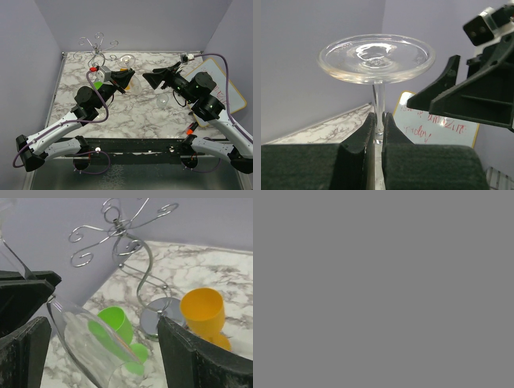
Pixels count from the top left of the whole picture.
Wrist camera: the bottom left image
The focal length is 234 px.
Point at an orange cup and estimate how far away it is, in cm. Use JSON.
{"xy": [204, 309], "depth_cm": 49.7}
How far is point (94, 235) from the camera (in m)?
0.910
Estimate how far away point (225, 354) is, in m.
0.084
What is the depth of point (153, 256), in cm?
91.2
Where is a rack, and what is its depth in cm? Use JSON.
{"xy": [119, 225], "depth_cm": 47.2}
